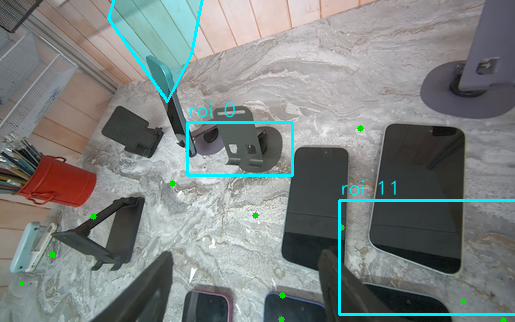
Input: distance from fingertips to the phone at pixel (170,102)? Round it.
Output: 24 cm
